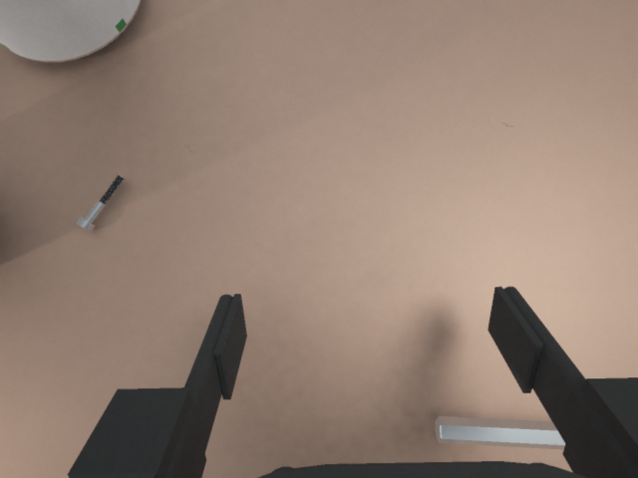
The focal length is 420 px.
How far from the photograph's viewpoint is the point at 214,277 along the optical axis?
0.148 m

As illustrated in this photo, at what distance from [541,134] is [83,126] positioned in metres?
0.176

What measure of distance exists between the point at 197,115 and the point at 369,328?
104 millimetres

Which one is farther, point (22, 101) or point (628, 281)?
point (22, 101)

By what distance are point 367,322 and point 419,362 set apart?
0.071 feet

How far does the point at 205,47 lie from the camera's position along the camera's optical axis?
17.0cm

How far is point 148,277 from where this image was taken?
148mm

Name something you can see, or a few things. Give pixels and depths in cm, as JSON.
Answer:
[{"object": "bolt", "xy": [99, 205], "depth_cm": 15.1}]

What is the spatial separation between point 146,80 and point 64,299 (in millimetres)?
90

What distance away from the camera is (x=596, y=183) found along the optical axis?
0.495 feet

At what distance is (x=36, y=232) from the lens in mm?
154

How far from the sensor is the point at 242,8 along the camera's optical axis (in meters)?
0.173

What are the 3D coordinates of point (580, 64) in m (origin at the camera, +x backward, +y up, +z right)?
(-0.162, 0.068, 0.102)

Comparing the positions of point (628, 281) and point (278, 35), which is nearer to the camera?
point (628, 281)

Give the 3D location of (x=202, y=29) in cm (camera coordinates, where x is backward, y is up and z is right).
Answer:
(-17.2, 8.7, -4.8)

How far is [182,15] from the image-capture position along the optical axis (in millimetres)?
174

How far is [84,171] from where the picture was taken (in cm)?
15.9
